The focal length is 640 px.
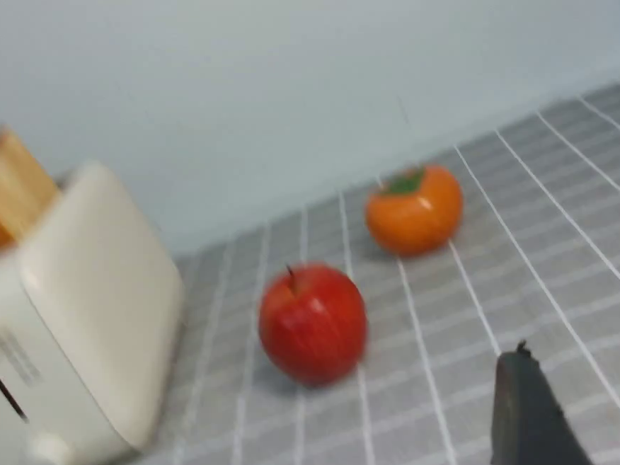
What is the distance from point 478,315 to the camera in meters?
0.465

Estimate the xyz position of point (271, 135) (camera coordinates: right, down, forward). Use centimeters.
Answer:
(-4.6, -11.7, 78.1)

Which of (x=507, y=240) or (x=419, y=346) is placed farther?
(x=507, y=240)

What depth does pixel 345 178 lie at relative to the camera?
802 millimetres

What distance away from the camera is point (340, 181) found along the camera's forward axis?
0.803m

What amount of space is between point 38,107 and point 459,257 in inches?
20.63

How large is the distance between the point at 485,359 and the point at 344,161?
418mm

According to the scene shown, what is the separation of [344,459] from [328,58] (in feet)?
1.586

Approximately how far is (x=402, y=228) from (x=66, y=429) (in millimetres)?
302

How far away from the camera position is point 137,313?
535 millimetres

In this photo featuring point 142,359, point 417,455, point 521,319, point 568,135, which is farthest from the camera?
point 568,135

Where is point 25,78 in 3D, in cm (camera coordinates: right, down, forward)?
(-32.4, -17.6, 75.3)

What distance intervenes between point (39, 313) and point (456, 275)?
0.312 m

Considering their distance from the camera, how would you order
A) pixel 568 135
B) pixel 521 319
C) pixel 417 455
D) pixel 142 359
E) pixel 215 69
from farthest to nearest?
1. pixel 215 69
2. pixel 568 135
3. pixel 142 359
4. pixel 521 319
5. pixel 417 455

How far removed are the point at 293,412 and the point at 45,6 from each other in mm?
531

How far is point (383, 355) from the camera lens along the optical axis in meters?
0.475

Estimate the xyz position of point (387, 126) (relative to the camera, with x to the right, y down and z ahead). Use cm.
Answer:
(9.4, -12.9, 77.6)

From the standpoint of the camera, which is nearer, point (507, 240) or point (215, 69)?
point (507, 240)

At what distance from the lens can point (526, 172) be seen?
2.055ft

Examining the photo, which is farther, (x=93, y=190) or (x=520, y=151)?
(x=520, y=151)

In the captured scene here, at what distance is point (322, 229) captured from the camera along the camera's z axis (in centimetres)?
72.1

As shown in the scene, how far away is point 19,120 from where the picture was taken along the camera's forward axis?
2.540 ft

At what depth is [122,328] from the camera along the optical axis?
50.1 centimetres
